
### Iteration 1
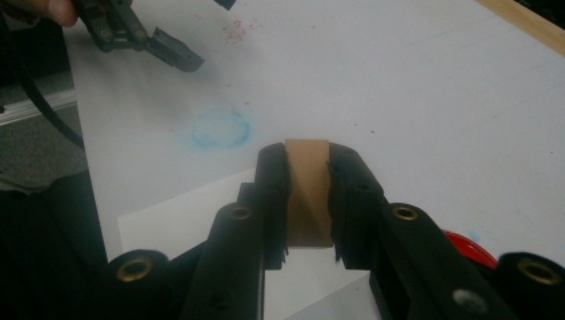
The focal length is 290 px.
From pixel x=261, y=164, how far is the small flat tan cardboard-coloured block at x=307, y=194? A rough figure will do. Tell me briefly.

Around 0.02 meters, point to point.

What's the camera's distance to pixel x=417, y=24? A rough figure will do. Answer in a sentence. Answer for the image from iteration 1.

It's about 0.35 meters away.

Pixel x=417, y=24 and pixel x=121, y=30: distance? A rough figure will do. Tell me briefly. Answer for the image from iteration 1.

Estimated: 0.32 meters.


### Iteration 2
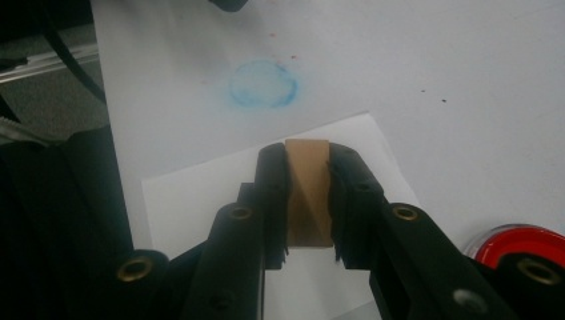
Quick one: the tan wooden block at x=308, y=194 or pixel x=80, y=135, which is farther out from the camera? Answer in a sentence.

Pixel x=80, y=135 is the more distant one.

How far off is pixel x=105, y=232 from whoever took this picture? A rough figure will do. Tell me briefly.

Maybe 0.20 meters.

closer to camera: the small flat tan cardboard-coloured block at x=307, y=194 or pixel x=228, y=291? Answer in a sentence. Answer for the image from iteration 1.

Pixel x=228, y=291 is the nearer one.

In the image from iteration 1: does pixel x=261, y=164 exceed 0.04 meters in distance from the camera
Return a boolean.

True

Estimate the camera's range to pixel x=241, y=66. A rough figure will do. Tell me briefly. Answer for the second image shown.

0.22 meters from the camera.

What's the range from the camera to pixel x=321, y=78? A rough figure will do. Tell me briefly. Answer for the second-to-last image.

Looks like 0.29 meters.

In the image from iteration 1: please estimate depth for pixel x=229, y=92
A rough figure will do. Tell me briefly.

Around 0.27 meters.

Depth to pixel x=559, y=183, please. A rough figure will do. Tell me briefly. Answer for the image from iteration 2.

Around 0.18 meters.

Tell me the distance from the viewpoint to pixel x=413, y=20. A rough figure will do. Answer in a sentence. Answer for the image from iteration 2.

Pixel x=413, y=20 sits about 0.25 meters away.

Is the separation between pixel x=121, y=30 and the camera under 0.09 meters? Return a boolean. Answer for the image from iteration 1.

False

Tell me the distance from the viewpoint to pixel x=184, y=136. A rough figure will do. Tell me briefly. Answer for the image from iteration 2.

Roughly 0.19 meters from the viewpoint.

